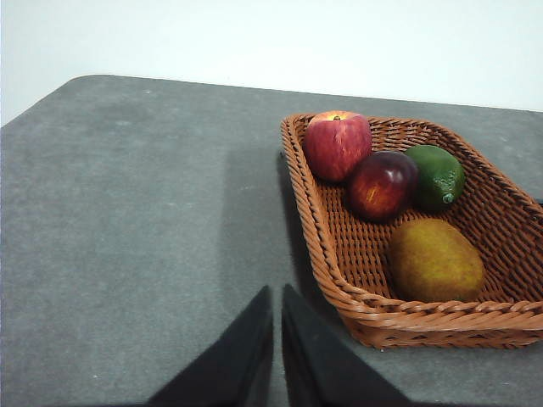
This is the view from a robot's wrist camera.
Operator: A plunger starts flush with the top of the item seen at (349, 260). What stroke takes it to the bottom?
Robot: ~5.3 cm
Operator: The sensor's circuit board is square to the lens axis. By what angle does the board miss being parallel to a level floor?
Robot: ~57°
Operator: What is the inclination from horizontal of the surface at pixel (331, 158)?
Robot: ~89°
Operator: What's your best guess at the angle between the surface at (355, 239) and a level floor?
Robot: ~1°
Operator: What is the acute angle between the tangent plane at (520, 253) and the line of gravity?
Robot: ~22°
